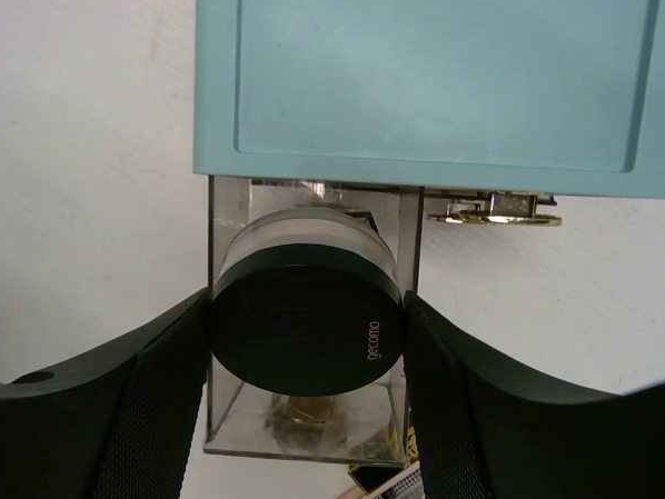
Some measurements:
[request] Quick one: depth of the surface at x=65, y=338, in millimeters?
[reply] 316
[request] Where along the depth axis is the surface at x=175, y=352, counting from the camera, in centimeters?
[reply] 10.7
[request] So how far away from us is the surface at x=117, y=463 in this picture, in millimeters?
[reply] 78
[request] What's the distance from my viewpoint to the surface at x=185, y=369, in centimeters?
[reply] 11.4
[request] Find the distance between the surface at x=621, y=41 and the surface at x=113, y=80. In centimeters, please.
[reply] 28.7
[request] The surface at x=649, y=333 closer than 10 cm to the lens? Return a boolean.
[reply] false
